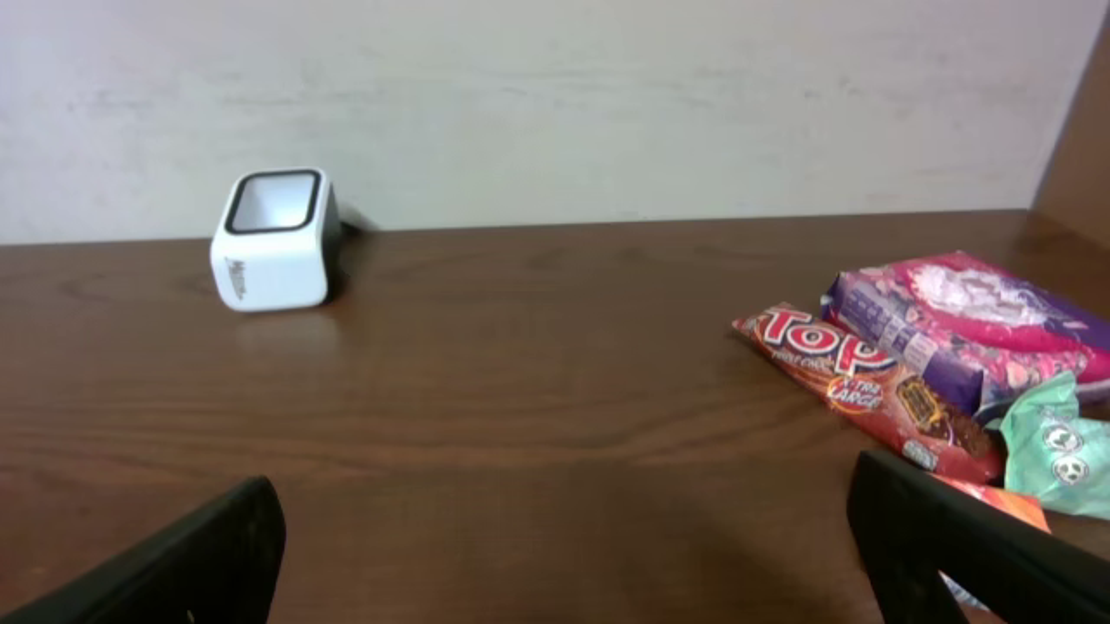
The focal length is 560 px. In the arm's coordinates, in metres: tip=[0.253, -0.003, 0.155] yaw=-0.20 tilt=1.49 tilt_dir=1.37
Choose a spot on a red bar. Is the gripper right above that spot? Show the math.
Red bar: at (859, 382)
Going straight down, the gripper lands: below the image
Gap right in the image ≈ 0.185 m
Gap up in the image ≈ 0.210 m
Image right, in the arm's axes = (cos(yaw), sin(yaw)) = (cos(-0.20), sin(-0.20)) = (0.980, -0.199)
Image up, in the arm's axes = (-sin(yaw), cos(yaw)) = (0.199, 0.980)
Move = gap right * image right + gap up * image up = 0.185 * (0.980, -0.199) + 0.210 * (0.199, 0.980) = (0.223, 0.169) m
New position = tip + move = (0.253, -0.003) + (0.223, 0.169) = (0.476, 0.166) m
Distance to move = sqrt(0.223^2 + 0.169^2) = 0.280 m
Lined up (within 0.02 m)? 0.280 >= 0.02, so no
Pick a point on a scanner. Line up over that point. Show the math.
Scanner: at (271, 240)
Going straight down, the gripper lands: below the image
Gap right in the image ≈ -0.227 m
Gap up in the image ≈ 0.353 m
Image right, in the arm's axes = (cos(yaw), sin(yaw)) = (cos(-0.20), sin(-0.20)) = (0.980, -0.199)
Image up, in the arm's axes = (-sin(yaw), cos(yaw)) = (0.199, 0.980)
Move = gap right * image right + gap up * image up = -0.227 * (0.980, -0.199) + 0.353 * (0.199, 0.980) = (-0.152, 0.391) m
New position = tip + move = (0.253, -0.003) + (-0.152, 0.391) = (0.101, 0.388) m
Distance to move = sqrt((-0.152)^2 + 0.391^2) = 0.420 m
Lined up already (within 0.02 m)? 0.420 >= 0.02, so no
